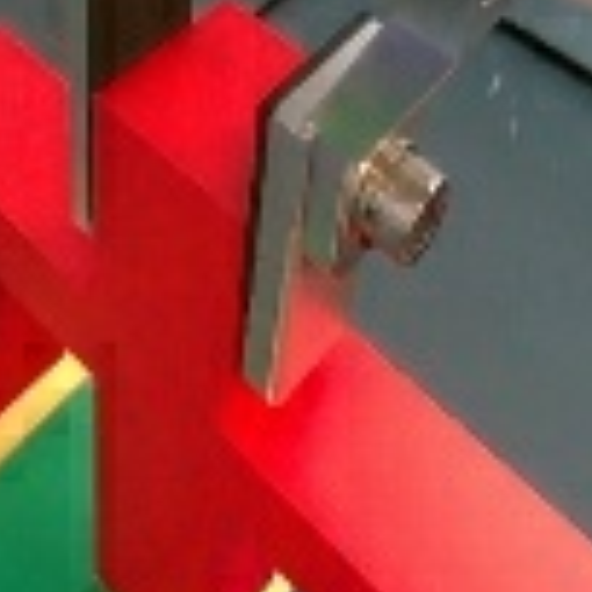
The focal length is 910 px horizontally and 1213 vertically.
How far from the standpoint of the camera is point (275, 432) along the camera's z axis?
0.150 metres

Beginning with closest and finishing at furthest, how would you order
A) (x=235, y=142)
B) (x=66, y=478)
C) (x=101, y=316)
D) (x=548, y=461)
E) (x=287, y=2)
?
(x=235, y=142)
(x=101, y=316)
(x=66, y=478)
(x=548, y=461)
(x=287, y=2)

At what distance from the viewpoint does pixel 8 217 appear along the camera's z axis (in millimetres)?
166

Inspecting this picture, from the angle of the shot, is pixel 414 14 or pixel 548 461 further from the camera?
pixel 548 461

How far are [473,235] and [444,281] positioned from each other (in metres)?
0.032

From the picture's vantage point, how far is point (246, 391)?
0.152 meters

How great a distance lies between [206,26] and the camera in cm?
15.0

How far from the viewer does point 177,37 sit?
0.147m

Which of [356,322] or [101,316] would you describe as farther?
[356,322]

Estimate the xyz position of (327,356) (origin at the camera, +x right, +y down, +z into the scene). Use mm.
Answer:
(5, 8, 159)

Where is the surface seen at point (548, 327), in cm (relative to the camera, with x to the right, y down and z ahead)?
(11.0, 1.2, 42.7)

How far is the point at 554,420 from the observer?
393 millimetres

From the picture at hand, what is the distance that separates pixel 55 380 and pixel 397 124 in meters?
0.192

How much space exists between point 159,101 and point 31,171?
0.046 m

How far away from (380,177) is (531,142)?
413 millimetres

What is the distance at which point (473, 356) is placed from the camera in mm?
407

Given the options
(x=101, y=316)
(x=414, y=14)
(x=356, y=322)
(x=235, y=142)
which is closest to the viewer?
(x=414, y=14)

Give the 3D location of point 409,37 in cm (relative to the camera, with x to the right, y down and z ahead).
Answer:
(1.3, -2.3, 11.5)

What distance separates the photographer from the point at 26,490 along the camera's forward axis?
0.731ft

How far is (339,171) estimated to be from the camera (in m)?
0.110

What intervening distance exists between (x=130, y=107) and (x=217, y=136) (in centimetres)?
1.4

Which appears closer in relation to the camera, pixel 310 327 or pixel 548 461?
pixel 310 327

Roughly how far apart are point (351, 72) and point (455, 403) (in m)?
0.284
